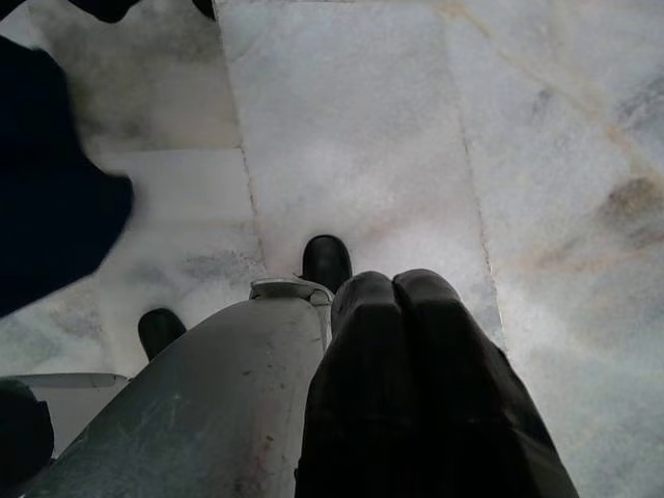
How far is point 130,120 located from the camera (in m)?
0.659

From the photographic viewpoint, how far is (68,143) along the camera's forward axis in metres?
0.637

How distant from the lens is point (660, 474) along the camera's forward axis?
59.6cm

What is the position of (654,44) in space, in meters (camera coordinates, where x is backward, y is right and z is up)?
(-0.586, 0.453, 0.278)

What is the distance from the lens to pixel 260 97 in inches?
25.06

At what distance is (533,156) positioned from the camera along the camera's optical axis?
0.613 m

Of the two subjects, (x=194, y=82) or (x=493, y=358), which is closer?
(x=493, y=358)

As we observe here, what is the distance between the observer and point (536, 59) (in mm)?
603

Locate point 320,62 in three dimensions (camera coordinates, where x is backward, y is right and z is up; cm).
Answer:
(-62.6, -1.9, 27.0)

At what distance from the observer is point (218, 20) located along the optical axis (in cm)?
63.8

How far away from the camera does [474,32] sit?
60.6 cm

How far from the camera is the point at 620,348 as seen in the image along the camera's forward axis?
0.589 m

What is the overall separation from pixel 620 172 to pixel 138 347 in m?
0.782

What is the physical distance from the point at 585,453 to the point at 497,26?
2.070 ft

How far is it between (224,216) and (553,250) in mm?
499

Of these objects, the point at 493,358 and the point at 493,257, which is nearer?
the point at 493,358

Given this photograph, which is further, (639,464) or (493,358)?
(639,464)

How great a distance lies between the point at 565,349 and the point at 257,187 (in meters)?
0.517

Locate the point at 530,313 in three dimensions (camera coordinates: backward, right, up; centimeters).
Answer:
(-61.6, 29.5, -10.7)

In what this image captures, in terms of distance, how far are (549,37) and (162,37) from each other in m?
0.584

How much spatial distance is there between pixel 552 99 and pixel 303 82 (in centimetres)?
36.8
